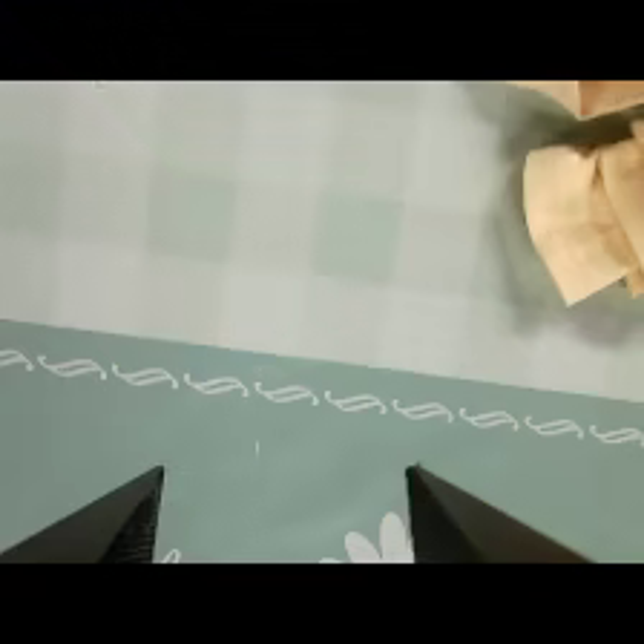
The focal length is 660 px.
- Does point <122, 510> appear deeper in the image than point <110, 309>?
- Nope
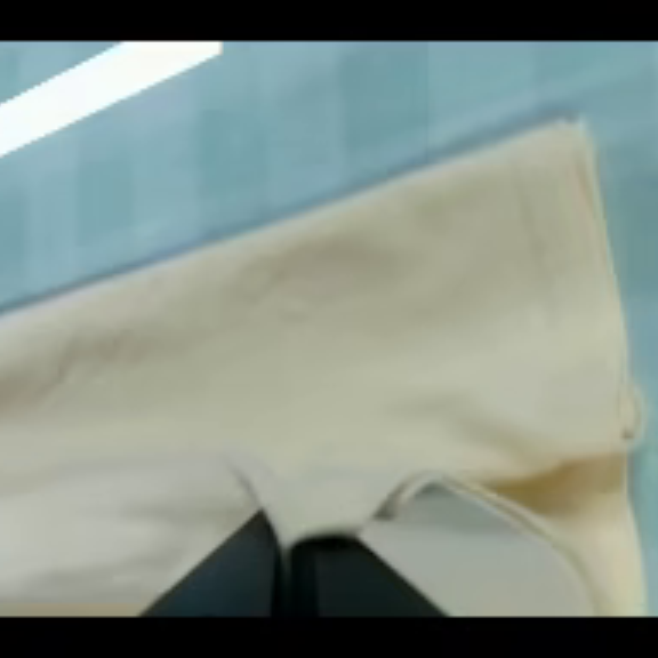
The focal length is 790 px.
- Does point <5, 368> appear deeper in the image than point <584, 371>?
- Yep
